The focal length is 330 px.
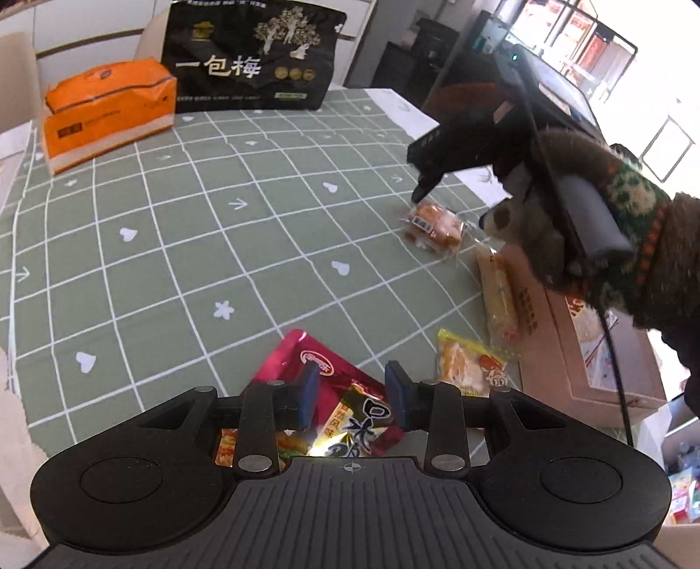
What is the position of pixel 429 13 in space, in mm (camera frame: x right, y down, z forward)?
(589, -2041, 1734)

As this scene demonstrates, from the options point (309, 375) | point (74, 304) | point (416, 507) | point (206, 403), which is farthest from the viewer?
point (74, 304)

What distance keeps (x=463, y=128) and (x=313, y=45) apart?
0.284m

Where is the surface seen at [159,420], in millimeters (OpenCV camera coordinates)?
(-51, 35, 72)

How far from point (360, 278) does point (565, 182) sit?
0.166 m

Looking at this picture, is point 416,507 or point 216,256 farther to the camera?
point 216,256

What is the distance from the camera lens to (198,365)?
0.175 m

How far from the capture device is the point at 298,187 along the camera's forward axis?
0.988 feet

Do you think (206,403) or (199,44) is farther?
(199,44)

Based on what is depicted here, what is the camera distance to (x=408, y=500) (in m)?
0.049

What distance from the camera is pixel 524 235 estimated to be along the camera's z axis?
0.589 feet

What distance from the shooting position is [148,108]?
251 millimetres

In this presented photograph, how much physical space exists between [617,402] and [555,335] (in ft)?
0.296

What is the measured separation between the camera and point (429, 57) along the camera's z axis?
178.0cm

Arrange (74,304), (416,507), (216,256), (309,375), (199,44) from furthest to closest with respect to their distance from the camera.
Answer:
(199,44)
(216,256)
(74,304)
(309,375)
(416,507)

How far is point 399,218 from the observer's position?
0.324 m

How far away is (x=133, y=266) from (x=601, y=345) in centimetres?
44.1

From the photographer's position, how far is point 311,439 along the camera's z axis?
0.158 meters

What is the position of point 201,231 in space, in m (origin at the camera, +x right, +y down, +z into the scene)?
(-0.115, -0.045, 0.233)

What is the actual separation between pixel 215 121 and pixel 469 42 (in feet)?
7.075

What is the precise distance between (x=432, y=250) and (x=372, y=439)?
0.653ft

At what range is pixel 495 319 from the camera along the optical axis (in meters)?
0.260

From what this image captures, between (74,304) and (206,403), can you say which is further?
(74,304)
